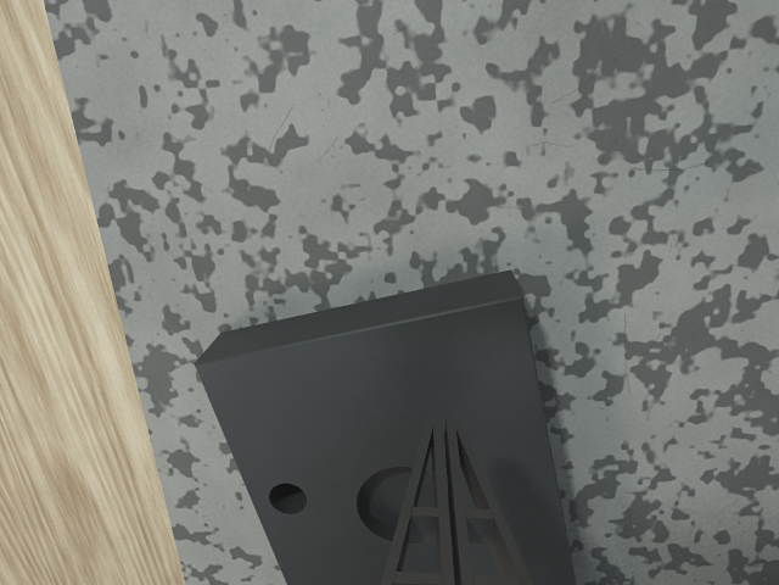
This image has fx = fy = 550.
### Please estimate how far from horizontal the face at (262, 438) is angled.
0 degrees.

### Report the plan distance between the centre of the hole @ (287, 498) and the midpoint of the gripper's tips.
63 mm.

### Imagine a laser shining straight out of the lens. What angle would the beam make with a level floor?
69 degrees.

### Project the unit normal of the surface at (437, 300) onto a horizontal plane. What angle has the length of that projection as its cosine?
0 degrees.

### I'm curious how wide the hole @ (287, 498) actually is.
11 mm.

